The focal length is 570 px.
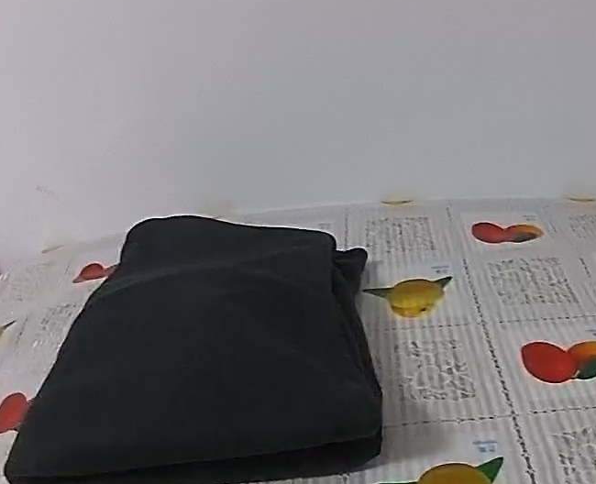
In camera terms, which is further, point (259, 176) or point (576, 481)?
point (259, 176)

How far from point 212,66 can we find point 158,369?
0.41 meters

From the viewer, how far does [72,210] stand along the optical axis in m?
0.76

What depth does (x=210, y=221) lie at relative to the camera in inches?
27.75

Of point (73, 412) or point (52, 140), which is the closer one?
point (73, 412)

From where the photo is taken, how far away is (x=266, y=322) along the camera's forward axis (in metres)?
0.42

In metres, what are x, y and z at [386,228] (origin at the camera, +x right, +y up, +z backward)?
(0.104, 0.016, -0.674)

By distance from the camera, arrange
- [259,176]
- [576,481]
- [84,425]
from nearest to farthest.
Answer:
[576,481] < [84,425] < [259,176]

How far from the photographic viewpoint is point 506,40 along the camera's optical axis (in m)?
0.64

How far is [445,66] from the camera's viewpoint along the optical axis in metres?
0.66

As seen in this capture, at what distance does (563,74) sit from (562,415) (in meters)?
0.46

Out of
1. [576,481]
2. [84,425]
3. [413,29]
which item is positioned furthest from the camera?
[413,29]

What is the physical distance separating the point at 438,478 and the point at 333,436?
7.7 centimetres

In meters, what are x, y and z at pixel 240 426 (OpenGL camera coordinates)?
(-0.039, -0.114, -0.349)

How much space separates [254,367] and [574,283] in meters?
0.34

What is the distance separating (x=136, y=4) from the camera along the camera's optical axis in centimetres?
64.1

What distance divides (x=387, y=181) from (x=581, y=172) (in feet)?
0.86

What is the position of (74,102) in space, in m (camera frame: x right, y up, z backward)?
(-0.299, 0.194, -0.695)

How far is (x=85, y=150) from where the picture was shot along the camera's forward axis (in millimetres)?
725

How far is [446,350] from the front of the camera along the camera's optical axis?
0.46 meters

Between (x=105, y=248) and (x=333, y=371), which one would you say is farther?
(x=105, y=248)

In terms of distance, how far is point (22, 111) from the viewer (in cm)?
69.9

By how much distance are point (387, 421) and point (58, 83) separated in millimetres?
595
